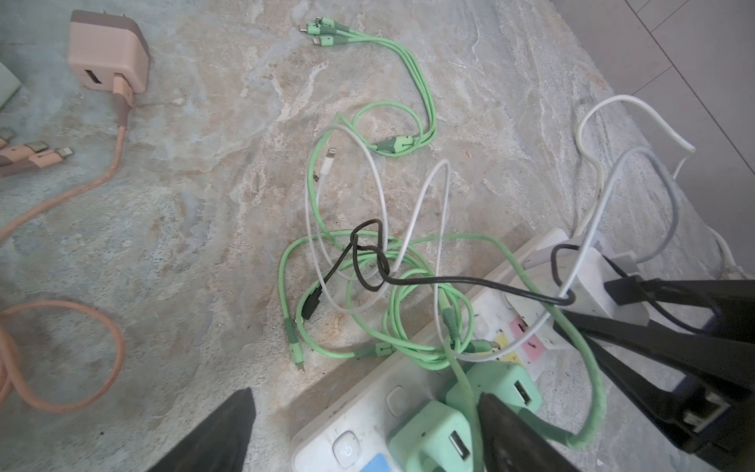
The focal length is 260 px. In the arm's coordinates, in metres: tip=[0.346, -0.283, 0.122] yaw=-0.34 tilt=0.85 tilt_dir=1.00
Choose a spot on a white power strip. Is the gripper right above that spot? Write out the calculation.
White power strip: at (342, 441)
Where the gripper would land: (323, 378)
Error right in the image ~ 0.010 m
Error up in the image ~ -0.031 m
Image right, in the arm's axes = (cos(yaw), sin(yaw)) = (cos(-0.34), sin(-0.34)) = (0.943, -0.333)
Image up, in the arm's axes = (-sin(yaw), cos(yaw)) = (0.333, 0.943)
Move = error right * image right + error up * image up = 0.010 * (0.943, -0.333) + (-0.031) * (0.333, 0.943) = (-0.001, -0.033) m
Goal = tip + move = (0.346, -0.283) + (-0.001, -0.033) = (0.345, -0.316) m
Distance to move = sqrt((-0.001)**2 + (-0.033)**2) = 0.033 m
Lined up (within 0.02 m)? 0.033 >= 0.02, so no
